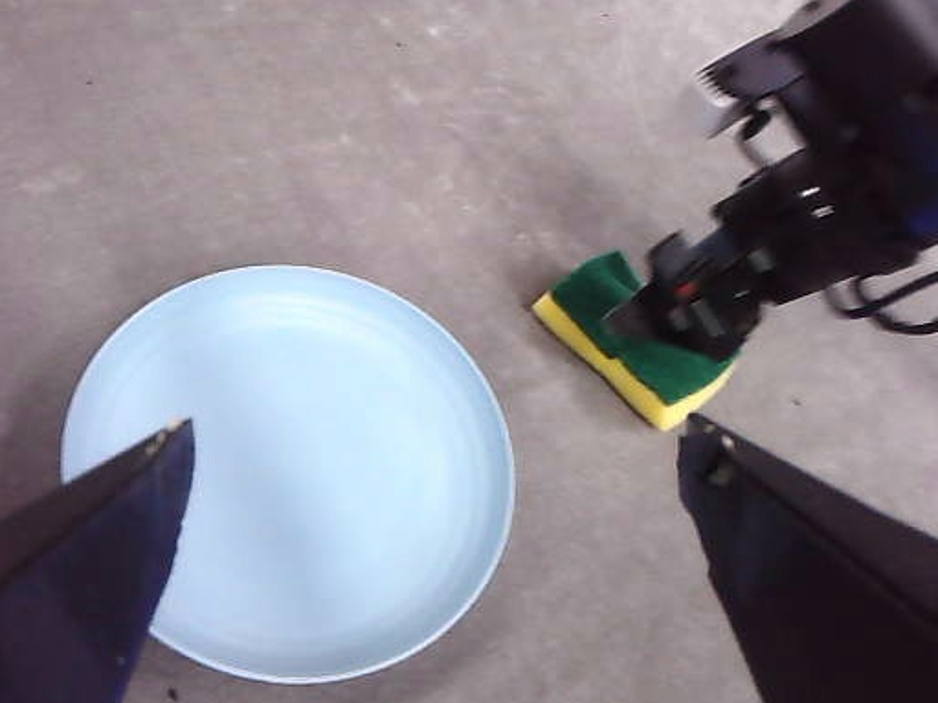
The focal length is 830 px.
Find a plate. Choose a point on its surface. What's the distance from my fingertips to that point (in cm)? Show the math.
Where the fingertips would meet: pixel (438, 445), depth ~ 13.3 cm
Plate: pixel (347, 514), depth ~ 38.7 cm
Ahead = object depth - fingertip depth = 38.7 - 13.3 = 25.4 cm
Right of the fingertips ~ -4.2 cm
Down from the fingertips ~ 8.4 cm
Total distance = sqrt(ahead**2 + right**2 + down**2) = sqrt(25.4**2 + (-4.2)**2 + 8.4**2) = 27.1 cm
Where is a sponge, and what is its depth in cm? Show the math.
Location: (667, 380)
Edge pixels: (569, 276), (702, 405)
Size in the image = sqrt((702 - 569)**2 + (405 - 276)**2) = 185 px
Actual size ~ 10.7 cm
Depth = focal length * actual size / size in the image = 830 * 10.7 / 185 = 48.0 cm
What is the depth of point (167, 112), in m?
0.522
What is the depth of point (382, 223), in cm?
52.0
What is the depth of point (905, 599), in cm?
8.0
